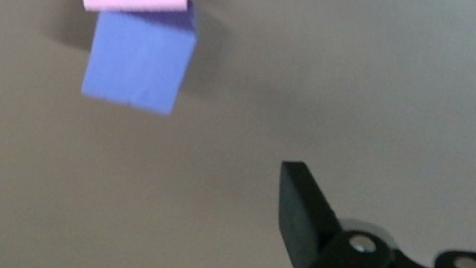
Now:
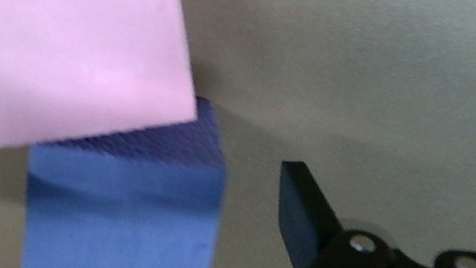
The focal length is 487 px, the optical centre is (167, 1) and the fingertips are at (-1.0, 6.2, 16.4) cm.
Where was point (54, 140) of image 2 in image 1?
[114, 10]
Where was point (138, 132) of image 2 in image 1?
[157, 12]
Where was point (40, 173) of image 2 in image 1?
[104, 24]
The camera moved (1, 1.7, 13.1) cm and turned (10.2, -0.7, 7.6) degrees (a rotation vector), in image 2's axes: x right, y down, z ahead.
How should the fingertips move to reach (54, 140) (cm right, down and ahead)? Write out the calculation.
Match in image 1: (114, 10)
Lens distortion: small
With the camera's turn undone = (114, 10) rotated by (-10.2, 0.7, -7.6) degrees = (126, 104)
Shift in x = 126 - 54 = 72 px
Pixels from centre = 126 - 167 = -41 px
Depth = (focal length * move right - pixels from centre * move ahead) / shift = (487 * 1 - (-41) * 13.1) / 72 = (487 - (-537.1)) / 72 = 1024.1 / 72 = 14.2 cm
Right of the camera = (x - centre x) * depth / focal length = (54 - 167) * 14.2 / 487 = -3.3 cm
Down from the camera = (y - centre y) * depth / focal length = (140 - 1) * 14.2 / 487 = 4.1 cm
Offset = (right, down, depth) - fingertips = (-3.3, 4.1, 14.2) - (-1.0, 6.2, 16.4) = (-2.3, -2.1, -2.2) cm
Is that point where the fingertips would close? no
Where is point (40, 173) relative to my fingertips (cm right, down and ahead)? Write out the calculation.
Match in image 1: (104, 24)
Lens distortion: small
With the camera's turn undone = (104, 24) rotated by (-10.2, 0.7, -7.6) degrees = (118, 120)
Shift in x = 118 - 40 = 78 px
Pixels from centre = 118 - 167 = -49 px
Depth = (focal length * move right - pixels from centre * move ahead) / shift = (487 * 1 - (-49) * 13.1) / 78 = (487 - (-641.9)) / 78 = 1128.9 / 78 = 14.5 cm
Right of the camera = (x - centre x) * depth / focal length = (40 - 167) * 14.5 / 487 = -3.8 cm
Down from the camera = (y - centre y) * depth / focal length = (173 - 1) * 14.5 / 487 = 5.1 cm
Offset = (right, down, depth) - fingertips = (-3.8, 5.1, 14.5) - (-1.0, 6.2, 16.4) = (-2.8, -1.1, -1.9) cm
Is that point where the fingertips would close? maybe
